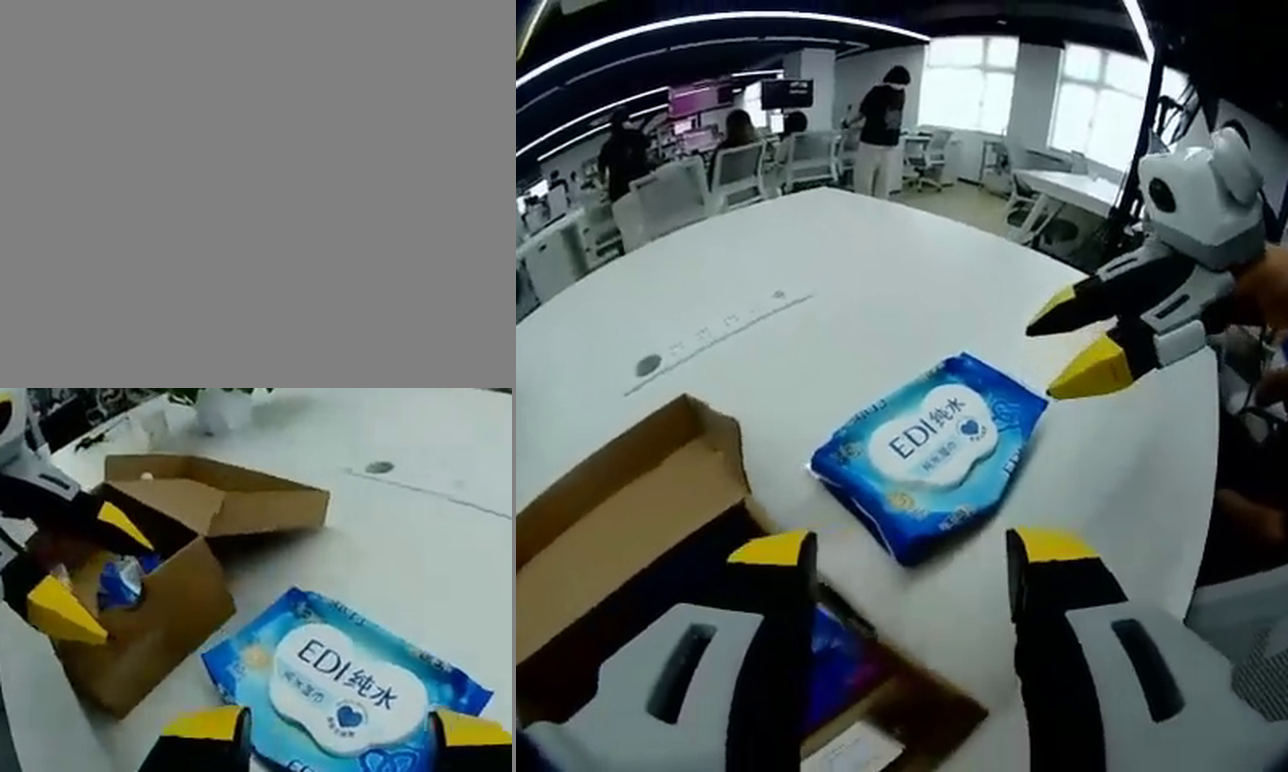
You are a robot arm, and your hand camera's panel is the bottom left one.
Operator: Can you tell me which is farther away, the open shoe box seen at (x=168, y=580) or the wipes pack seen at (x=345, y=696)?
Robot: The open shoe box lies farther out.
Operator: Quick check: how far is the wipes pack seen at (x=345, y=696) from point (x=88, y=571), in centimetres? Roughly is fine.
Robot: Around 41 cm, point to point.
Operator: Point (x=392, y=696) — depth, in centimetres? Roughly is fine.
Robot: 19 cm or so.
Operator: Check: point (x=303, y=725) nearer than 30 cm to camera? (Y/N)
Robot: Y
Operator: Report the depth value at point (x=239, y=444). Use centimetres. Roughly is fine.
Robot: Roughly 68 cm from the viewpoint.
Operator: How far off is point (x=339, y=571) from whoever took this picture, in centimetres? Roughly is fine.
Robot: It's roughly 33 cm from the lens.
